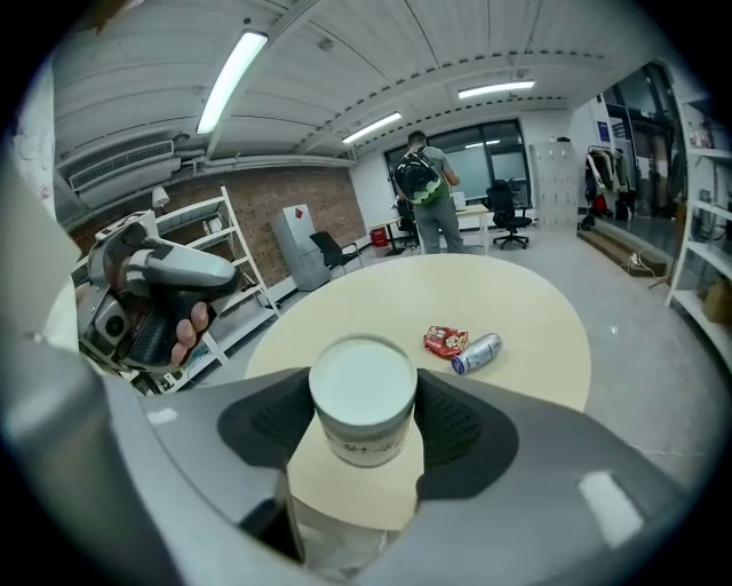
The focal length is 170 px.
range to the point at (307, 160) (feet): 9.7
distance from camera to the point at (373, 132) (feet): 10.7
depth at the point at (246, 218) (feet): 8.1
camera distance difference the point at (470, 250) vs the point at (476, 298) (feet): 7.5
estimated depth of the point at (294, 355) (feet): 1.5
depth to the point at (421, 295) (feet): 1.8
